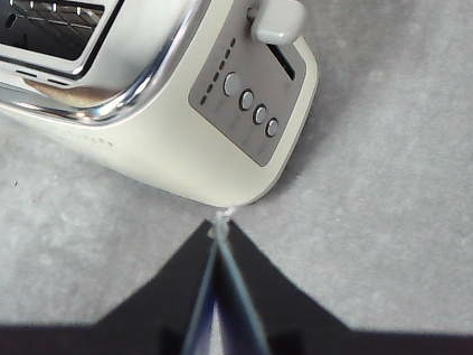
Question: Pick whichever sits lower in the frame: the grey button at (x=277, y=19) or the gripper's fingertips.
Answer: The gripper's fingertips are lower in the frame.

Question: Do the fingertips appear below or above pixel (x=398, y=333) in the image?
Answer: In the image, the fingertips are above pixel (x=398, y=333).

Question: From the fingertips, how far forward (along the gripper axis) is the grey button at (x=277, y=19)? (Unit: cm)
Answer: About 17.6cm, forward only.

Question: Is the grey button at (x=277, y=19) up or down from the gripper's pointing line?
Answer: Move the gripper up.

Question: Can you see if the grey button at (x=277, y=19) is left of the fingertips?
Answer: no

